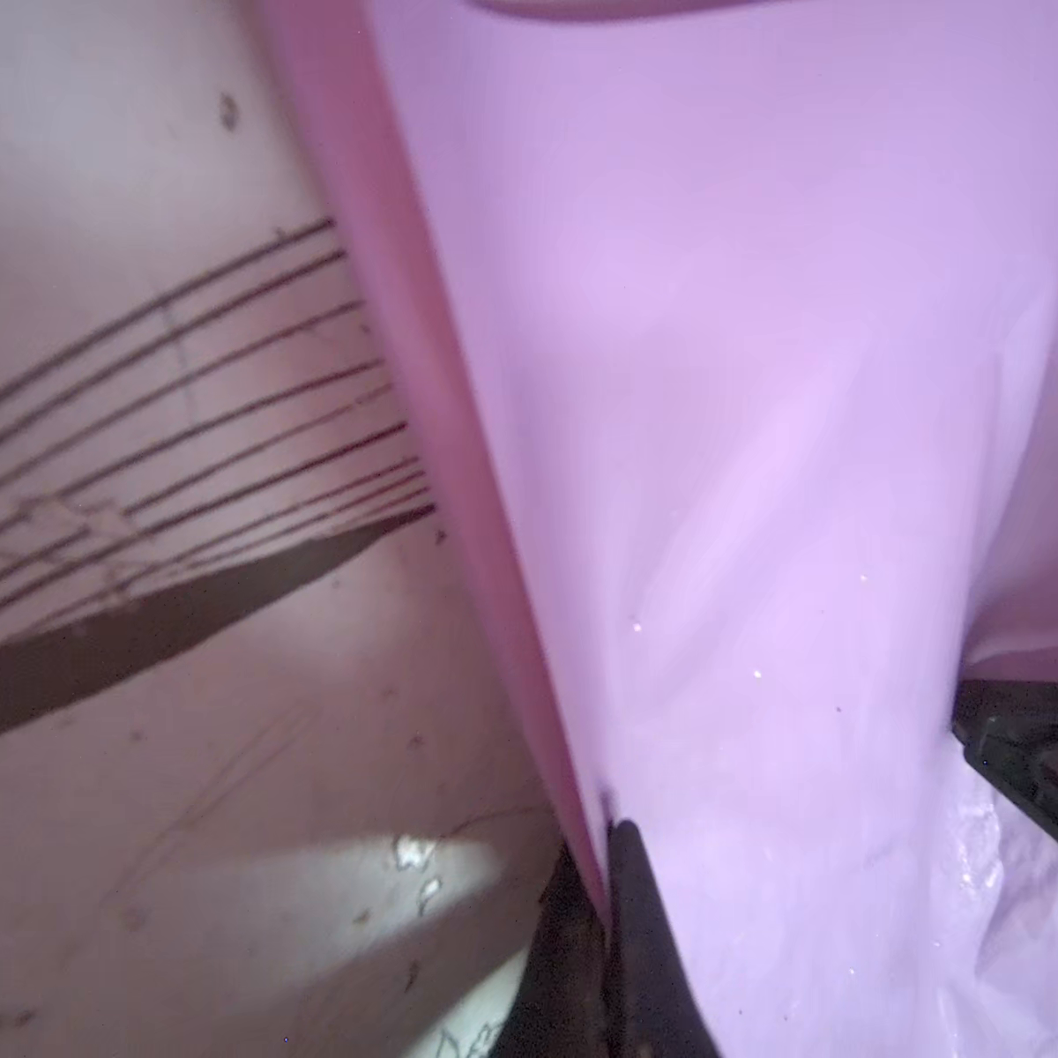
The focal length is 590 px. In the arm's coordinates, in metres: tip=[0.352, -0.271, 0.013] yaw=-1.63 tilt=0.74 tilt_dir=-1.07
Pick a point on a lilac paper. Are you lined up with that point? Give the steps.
Lilac paper: at (843, 251)
Going straight down, the gripper lands at: (581, 847)
Error right in the image ≈ 0.029 m
Error up in the image ≈ 0.087 m
Image right, in the arm's axes = (cos(yaw), sin(yaw)) = (cos(-1.63), sin(-1.63)) = (-0.059, -0.998)
Image up, in the arm's axes = (-sin(yaw), cos(yaw)) = (0.998, -0.059)
Move = error right × image right + error up × image up = 0.029 × (-0.059, -0.998) + 0.087 × (0.998, -0.059) = (0.085, -0.034) m
Goal = tip + move = (0.352, -0.271) + (0.085, -0.034) = (0.437, -0.305) m
Length of the move = √(0.085² + (-0.034)²) = 0.092 m
Lined up (within 0.02 m)? 0.092 ≥ 0.02, so no
